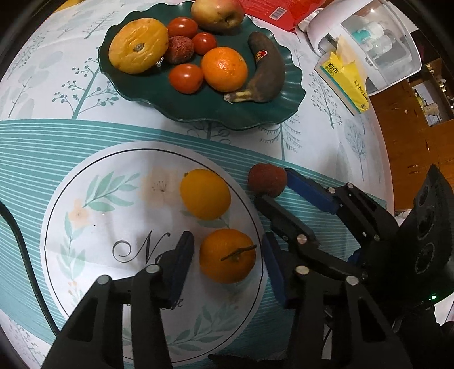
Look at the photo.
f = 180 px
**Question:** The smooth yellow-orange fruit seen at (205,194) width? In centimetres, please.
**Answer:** 3.6 centimetres, roughly.

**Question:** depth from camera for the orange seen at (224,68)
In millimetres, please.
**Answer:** Estimated at 118 millimetres.

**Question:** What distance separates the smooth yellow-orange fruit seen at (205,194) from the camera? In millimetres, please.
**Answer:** 110 millimetres.

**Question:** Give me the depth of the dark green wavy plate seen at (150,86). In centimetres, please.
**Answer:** Roughly 12.2 centimetres.

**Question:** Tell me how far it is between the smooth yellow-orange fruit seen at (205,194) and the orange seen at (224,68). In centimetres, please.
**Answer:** Around 10.4 centimetres, point to point.

